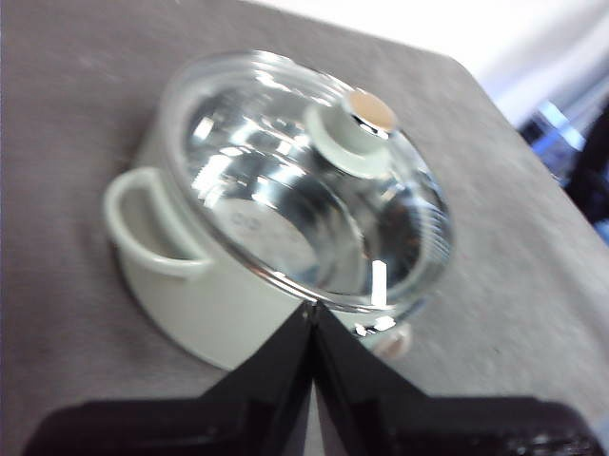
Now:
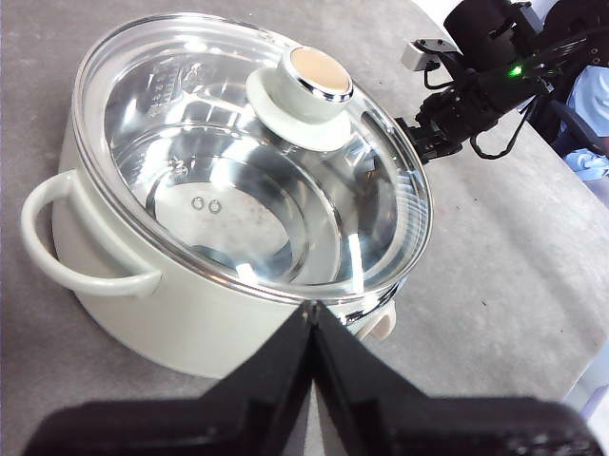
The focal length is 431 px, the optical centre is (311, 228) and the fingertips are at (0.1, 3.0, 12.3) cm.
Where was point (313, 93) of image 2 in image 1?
[362, 127]
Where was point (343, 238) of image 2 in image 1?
[368, 262]
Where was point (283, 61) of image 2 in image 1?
[340, 99]
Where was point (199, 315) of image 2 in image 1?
[236, 305]
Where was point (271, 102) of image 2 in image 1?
[325, 131]
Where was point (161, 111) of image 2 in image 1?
[227, 131]
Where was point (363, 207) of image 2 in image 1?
[388, 237]
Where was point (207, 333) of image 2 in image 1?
[240, 323]
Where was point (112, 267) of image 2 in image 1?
[171, 251]
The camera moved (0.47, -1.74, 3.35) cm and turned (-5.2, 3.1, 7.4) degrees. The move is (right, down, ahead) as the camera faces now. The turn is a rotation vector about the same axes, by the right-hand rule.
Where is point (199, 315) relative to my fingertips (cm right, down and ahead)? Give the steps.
Same point in image 1: (236, 305)
Lens distortion: small
With the camera's turn undone = (236, 305) rotated by (5.2, -3.1, -7.4) degrees = (221, 276)
Shift in y = 276 − 315 = -39 px
Pixels from centre = 276 − 228 = 48 px
Depth = (focal length × move down − pixels from centre × move ahead) ÷ shift = (431 × (-1.74) − 48 × 3.35) ÷ (-39) = (-749.94 − 160.8) ÷ (-39) = -910.74 ÷ (-39) = 23.4 cm
Right of the camera = (x − centre x) × depth ÷ focal length = (199 − 311) × 23.4 ÷ 431 = -6.1 cm
Down from the camera = (y − centre y) × depth ÷ focal length = (315 − 228) × 23.4 ÷ 431 = 4.7 cm
Offset = (right, down, depth) − fingertips = (-6.1, 4.7, 23.4) − (0.1, 3.0, 12.3) = (-6.2, 1.7, 11.1) cm
Between the fingers? no
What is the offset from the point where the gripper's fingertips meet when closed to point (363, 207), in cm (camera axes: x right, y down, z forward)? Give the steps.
Same point in image 1: (388, 237)
Lens distortion: small
With the camera's turn undone = (388, 237) rotated by (5.2, -3.1, -7.4) degrees = (362, 190)
Shift in y = 190 − 207 = -17 px
Pixels from centre = 190 − 228 = -38 px
Depth = (focal length × move down − pixels from centre × move ahead) ÷ shift = (431 × (-1.74) − (-38) × 3.35) ÷ (-17) = (-749.94 − (-127.3)) ÷ (-17) = -622.64 ÷ (-17) = 36.6 cm
Right of the camera = (x − centre x) × depth ÷ focal length = (363 − 311) × 36.6 ÷ 431 = 4.4 cm
Down from the camera = (y − centre y) × depth ÷ focal length = (207 − 228) × 36.6 ÷ 431 = -1.8 cm
Offset = (right, down, depth) − fingertips = (4.4, -1.8, 36.6) − (0.1, 3.0, 12.3) = (4.3, -4.8, 24.3) cm
Between the fingers? no
